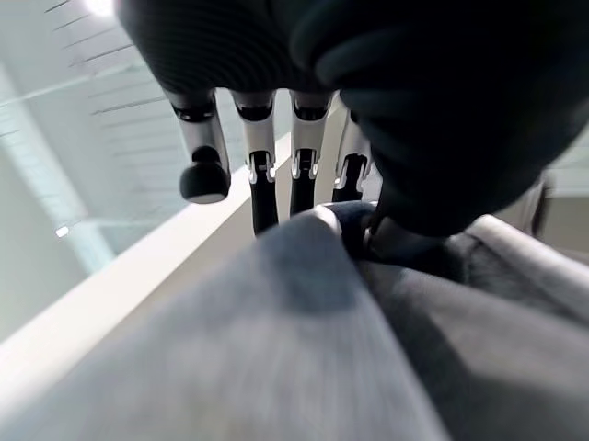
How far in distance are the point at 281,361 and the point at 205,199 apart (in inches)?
3.03

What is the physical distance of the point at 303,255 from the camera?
0.265 feet

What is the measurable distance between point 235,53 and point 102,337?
5.69 inches

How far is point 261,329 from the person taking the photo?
6.9 centimetres

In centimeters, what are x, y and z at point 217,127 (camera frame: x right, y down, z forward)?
(-3.5, -4.6, 12.1)

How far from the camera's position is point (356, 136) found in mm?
136

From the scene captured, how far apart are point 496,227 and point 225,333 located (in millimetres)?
81

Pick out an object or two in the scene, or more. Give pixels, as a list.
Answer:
- sweatshirt (304, 302)

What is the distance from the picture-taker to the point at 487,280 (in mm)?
76

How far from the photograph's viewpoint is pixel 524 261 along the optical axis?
0.075 meters

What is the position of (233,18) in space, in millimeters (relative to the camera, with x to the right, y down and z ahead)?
(-15, -47, 62)

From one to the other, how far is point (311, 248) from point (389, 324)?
2.9cm

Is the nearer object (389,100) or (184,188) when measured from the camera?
(389,100)

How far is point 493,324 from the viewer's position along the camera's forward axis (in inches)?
2.49

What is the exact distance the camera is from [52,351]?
14.6 cm

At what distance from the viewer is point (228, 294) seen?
0.079 meters

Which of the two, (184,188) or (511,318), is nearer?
(511,318)

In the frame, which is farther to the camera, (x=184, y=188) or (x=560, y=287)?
(x=184, y=188)
